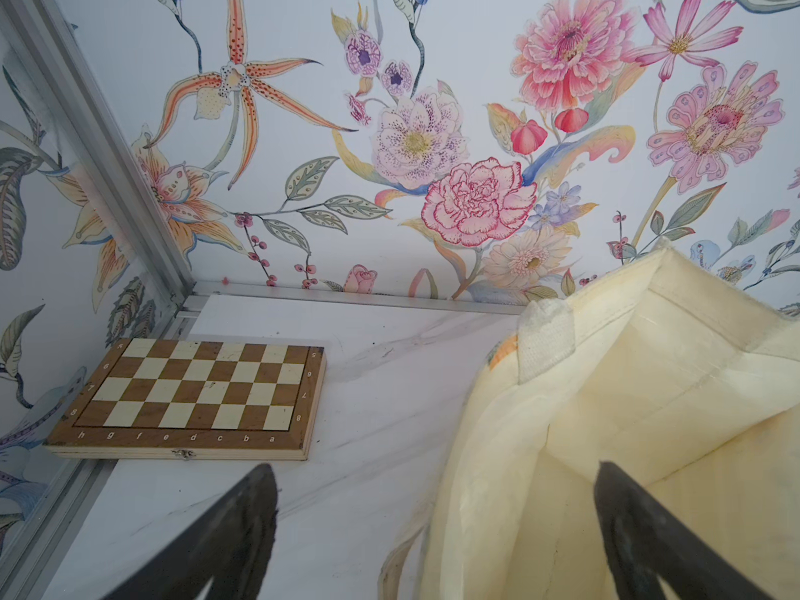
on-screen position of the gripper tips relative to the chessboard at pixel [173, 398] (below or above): Below.
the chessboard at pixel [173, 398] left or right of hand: Left.
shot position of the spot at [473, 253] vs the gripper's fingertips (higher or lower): Higher.
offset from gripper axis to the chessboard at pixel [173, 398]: Left by 285 millimeters and down by 173 millimeters.
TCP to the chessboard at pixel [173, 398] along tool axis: 214 millimeters.
